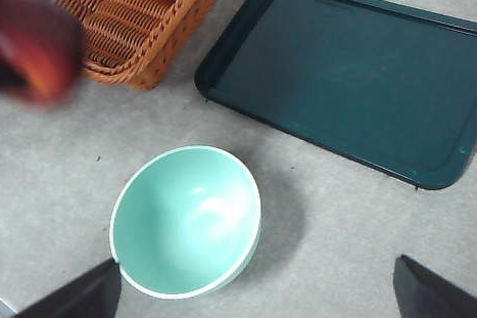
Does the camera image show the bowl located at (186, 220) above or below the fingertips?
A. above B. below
A
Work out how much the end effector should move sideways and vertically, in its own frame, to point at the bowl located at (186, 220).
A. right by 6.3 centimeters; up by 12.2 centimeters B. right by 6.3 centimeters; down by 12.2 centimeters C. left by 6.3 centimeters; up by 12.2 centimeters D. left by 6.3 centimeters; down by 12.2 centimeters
D
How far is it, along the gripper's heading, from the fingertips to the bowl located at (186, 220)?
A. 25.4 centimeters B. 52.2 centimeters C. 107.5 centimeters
A
